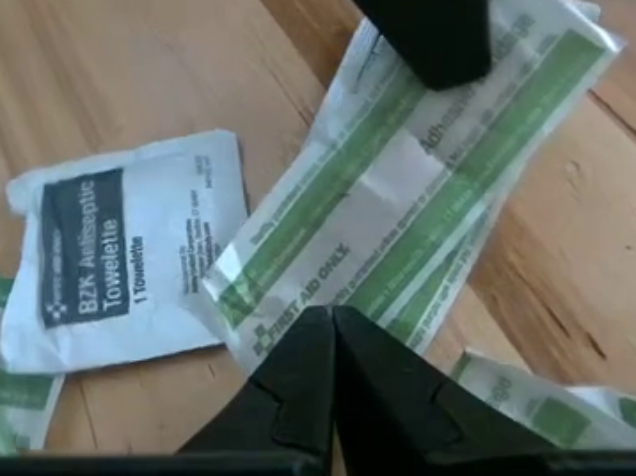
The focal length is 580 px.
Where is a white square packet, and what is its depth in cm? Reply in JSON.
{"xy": [135, 212], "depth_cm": 12.8}
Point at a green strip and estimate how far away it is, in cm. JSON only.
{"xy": [574, 54], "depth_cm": 10.3}
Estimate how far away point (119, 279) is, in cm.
12.2
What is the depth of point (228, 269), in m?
0.117
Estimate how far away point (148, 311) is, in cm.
11.8
